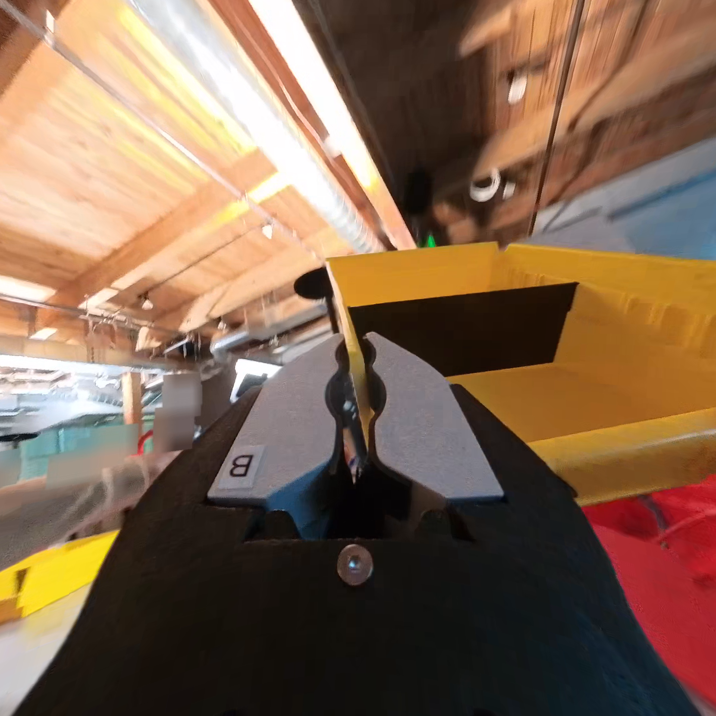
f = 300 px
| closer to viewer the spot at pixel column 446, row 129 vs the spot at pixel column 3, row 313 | the spot at pixel column 446, row 129 |
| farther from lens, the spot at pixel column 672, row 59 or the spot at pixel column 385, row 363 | the spot at pixel column 672, row 59 |
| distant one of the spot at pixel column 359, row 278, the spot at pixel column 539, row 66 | the spot at pixel column 539, row 66 |
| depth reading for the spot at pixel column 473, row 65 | 2.3 metres |
